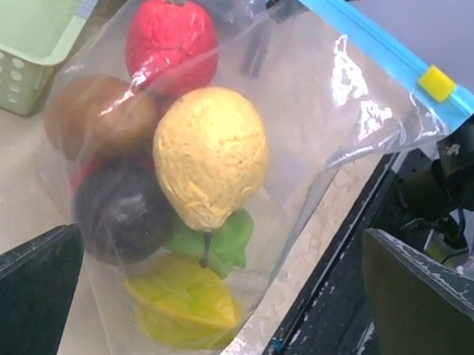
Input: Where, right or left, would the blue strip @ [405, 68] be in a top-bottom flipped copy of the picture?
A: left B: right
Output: B
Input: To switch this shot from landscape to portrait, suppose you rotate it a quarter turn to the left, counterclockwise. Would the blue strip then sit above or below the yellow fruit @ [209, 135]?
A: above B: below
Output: A
